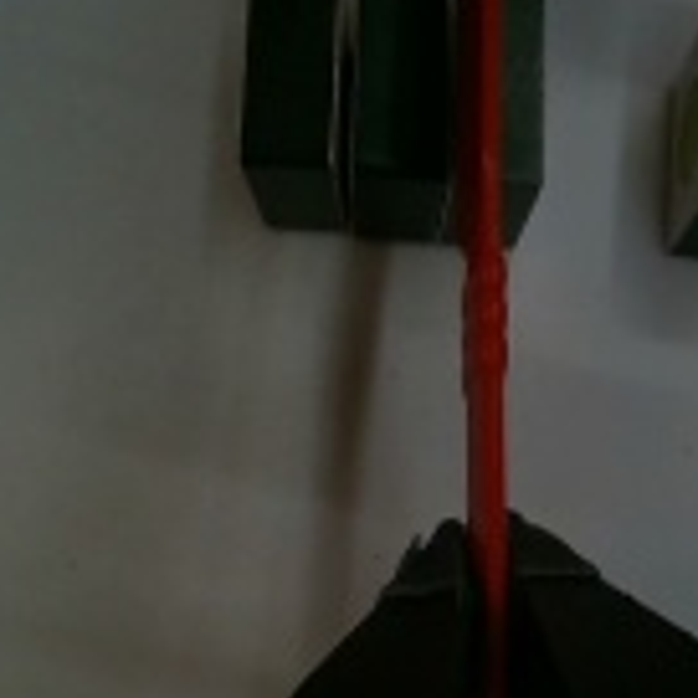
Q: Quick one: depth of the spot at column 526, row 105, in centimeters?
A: 17.8cm
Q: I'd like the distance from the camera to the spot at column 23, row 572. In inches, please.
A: 8.3in
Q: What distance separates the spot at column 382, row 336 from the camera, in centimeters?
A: 21.4cm
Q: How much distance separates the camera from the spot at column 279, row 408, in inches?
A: 8.4in
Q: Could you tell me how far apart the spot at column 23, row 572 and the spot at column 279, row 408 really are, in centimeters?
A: 7.2cm
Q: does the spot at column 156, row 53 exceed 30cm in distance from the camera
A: nope
